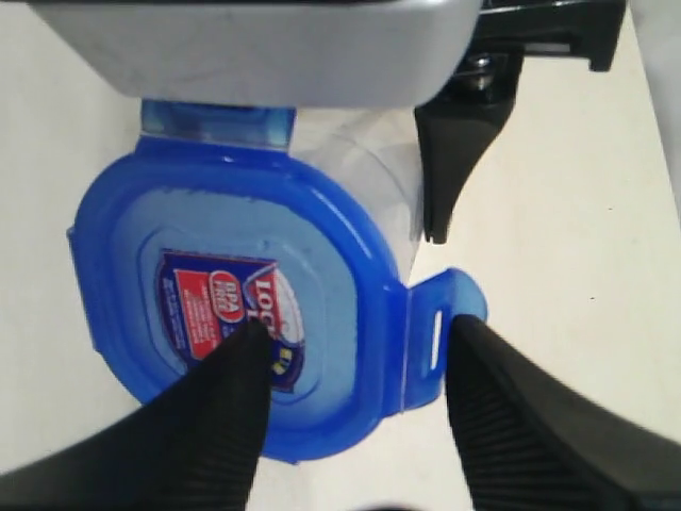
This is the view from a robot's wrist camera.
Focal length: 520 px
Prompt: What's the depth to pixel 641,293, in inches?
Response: About 16.1 inches.

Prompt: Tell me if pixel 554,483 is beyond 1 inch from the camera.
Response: Yes.

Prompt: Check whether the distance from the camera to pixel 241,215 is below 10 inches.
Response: Yes.

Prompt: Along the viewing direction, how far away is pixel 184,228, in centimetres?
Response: About 11.6 centimetres.

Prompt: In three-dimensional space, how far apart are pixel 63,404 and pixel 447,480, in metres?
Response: About 0.231 metres.

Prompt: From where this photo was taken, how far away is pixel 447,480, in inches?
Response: About 13.1 inches.

